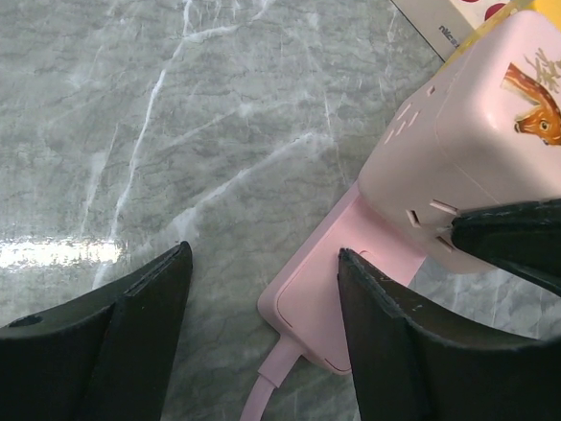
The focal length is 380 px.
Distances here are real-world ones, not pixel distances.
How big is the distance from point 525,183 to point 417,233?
0.043 meters

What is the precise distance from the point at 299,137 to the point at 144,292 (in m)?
0.121

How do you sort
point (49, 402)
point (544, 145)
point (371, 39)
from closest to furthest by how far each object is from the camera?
point (49, 402), point (544, 145), point (371, 39)

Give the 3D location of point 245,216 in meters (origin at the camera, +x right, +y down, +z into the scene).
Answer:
(-0.016, 0.003, 0.174)

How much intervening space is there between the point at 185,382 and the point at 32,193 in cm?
9.6

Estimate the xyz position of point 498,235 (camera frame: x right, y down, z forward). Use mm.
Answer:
(57, 7, 98)

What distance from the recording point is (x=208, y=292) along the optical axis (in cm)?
16.0

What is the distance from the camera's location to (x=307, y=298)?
139 millimetres

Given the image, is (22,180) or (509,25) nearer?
(509,25)

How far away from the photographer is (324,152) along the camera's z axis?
197 millimetres

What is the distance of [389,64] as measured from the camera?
229 mm

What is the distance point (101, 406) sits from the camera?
0.075m

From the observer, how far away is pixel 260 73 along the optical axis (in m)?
0.194

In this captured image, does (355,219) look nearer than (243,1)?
Yes

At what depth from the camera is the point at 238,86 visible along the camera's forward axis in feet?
0.616

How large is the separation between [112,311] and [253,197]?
102mm

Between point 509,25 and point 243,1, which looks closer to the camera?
point 509,25

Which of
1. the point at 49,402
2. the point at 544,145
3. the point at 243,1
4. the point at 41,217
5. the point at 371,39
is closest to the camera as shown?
the point at 49,402

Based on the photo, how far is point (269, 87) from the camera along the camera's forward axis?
194 mm

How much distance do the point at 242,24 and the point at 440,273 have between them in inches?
6.77

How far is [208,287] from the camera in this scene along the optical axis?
16.0 centimetres

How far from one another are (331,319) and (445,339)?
0.270ft

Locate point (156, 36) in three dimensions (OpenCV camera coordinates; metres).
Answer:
(-0.059, -0.083, 0.178)
